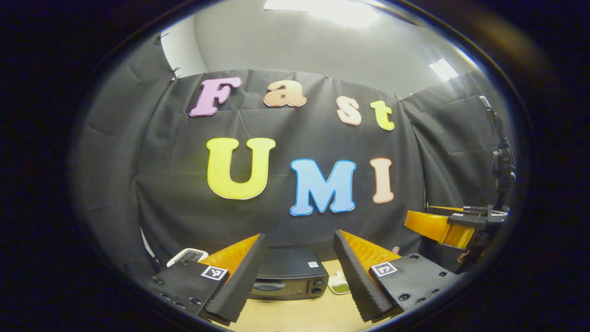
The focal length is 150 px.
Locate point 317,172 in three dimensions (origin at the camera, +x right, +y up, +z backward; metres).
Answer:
(0.116, -0.017, -0.764)

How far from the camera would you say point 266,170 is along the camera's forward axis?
27.99 inches

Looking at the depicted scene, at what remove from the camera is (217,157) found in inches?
26.48

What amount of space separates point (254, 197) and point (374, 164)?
29.39 inches

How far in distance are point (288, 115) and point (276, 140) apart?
0.192 meters

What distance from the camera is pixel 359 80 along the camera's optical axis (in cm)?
108.8

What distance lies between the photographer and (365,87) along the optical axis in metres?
0.974

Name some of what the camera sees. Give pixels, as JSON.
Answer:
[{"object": "white appliance", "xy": [188, 255]}, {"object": "electric oven", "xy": [289, 276]}, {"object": "wooden table", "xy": [295, 313]}, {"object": "small white divided dish", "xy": [338, 281]}]

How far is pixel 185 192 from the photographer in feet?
1.996

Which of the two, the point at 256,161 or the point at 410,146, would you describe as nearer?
the point at 256,161

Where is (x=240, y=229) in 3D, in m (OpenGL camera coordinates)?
(-0.280, -0.349, -0.654)

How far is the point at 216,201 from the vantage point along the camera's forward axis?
2.108 feet

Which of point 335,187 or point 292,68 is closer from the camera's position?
point 335,187

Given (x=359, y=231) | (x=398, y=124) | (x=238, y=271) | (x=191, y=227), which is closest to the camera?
(x=238, y=271)

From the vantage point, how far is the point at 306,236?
71.3 centimetres

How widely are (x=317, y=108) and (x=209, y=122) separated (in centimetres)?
65.2

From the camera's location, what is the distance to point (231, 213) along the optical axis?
65.2cm

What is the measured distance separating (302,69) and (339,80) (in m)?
0.373
